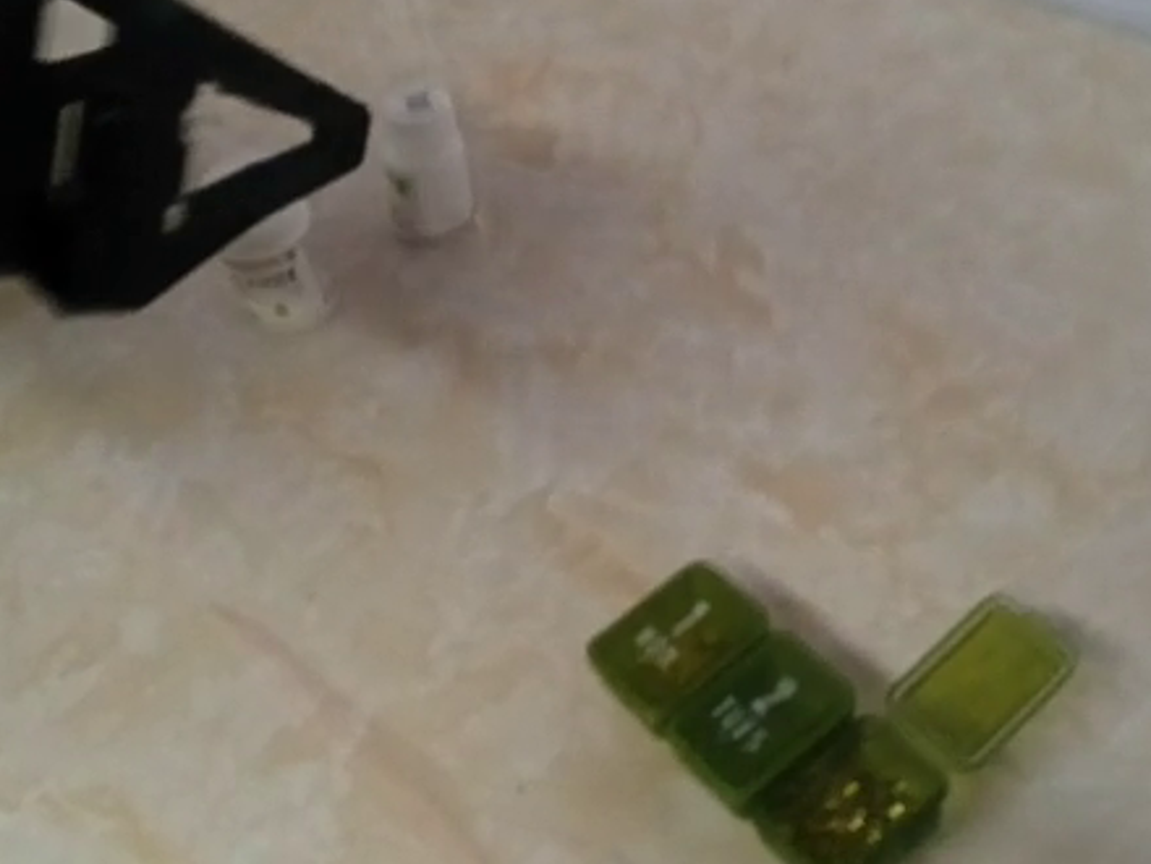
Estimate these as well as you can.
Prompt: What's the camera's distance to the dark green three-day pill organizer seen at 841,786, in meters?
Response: Roughly 0.289 m.

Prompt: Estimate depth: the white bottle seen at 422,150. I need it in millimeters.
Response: About 460 mm from the camera.

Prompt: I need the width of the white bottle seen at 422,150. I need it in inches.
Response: Close to 1.1 in.

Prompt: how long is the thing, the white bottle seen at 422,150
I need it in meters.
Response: 0.056 m.

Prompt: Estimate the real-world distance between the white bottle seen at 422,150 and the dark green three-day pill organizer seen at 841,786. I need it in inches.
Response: Roughly 10.4 in in a straight line.

